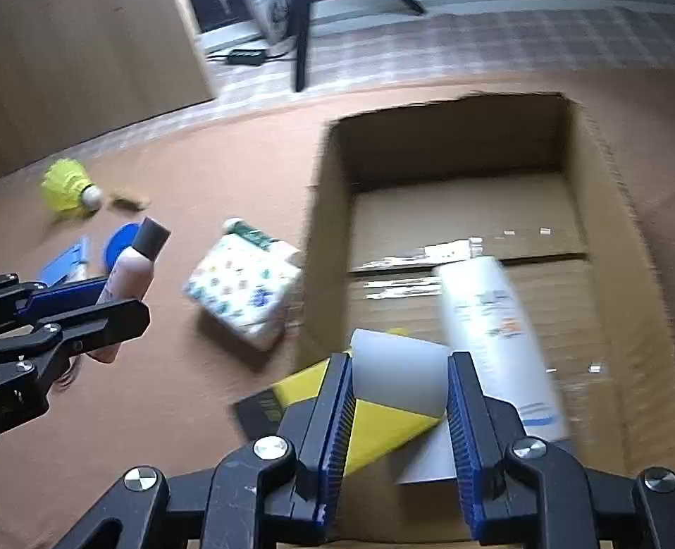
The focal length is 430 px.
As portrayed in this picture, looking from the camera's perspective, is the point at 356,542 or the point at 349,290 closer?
the point at 356,542

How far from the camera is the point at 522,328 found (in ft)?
0.672

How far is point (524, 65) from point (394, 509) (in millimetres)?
396

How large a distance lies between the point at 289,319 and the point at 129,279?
0.395 feet

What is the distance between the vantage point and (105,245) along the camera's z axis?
15.51 inches

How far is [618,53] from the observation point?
13.44 inches

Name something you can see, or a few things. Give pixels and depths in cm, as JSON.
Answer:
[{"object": "pink bottle", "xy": [137, 266], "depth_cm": 18.3}, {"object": "tripod", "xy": [302, 47], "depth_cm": 40.7}, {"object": "yellow box", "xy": [383, 421], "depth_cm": 18.8}]

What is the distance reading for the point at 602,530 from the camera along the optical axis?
57 mm

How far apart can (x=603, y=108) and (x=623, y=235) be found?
0.181 meters

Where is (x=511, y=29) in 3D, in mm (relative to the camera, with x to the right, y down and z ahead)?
(187, -274, 401)

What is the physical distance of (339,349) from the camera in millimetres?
253

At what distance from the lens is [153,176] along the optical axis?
426 mm

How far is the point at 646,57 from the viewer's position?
1.077 feet

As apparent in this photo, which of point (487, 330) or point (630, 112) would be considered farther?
point (630, 112)

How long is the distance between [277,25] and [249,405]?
477 millimetres

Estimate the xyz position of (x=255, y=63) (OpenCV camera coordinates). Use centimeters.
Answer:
(-11.0, -26.0, 49.3)

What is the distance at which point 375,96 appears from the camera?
38.5cm

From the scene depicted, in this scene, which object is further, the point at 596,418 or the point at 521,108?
the point at 521,108
